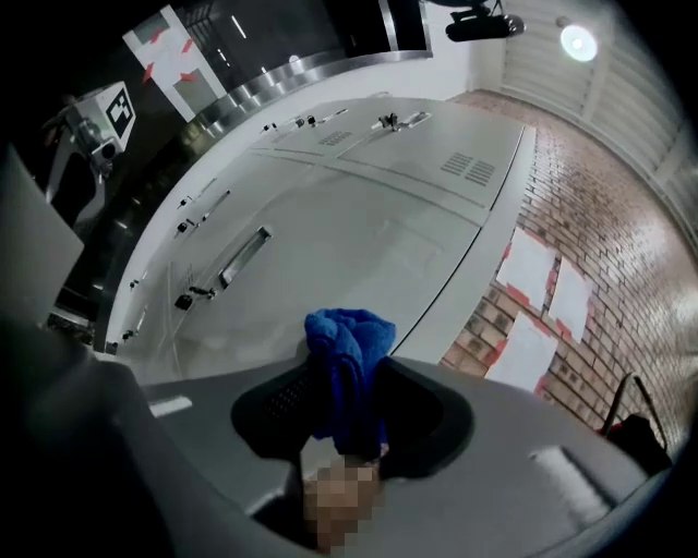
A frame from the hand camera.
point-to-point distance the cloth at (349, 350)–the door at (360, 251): 10.0 cm
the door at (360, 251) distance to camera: 15.8 cm
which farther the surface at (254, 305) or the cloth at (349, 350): the surface at (254, 305)
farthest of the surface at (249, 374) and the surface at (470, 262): the surface at (470, 262)
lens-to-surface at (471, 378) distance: 5.3 cm
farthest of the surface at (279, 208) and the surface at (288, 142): the surface at (288, 142)
